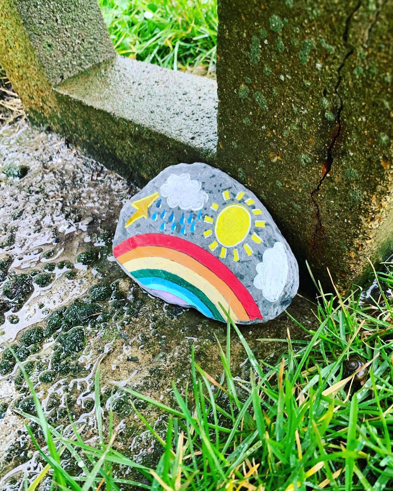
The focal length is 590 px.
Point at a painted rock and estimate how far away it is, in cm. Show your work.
Pixel: (206, 246)
Edges: (130, 201), (292, 296)
Apparent size = √((292 - 130)² + (296 - 201)²) = 188 px
Actual size ≈ 10.5 cm
Distance from the camera = focal length · actual size / apparent size = 590 · 10.5 / 188 = 33.0 cm
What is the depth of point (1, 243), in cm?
39.2
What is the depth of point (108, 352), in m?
0.326
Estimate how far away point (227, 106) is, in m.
0.312
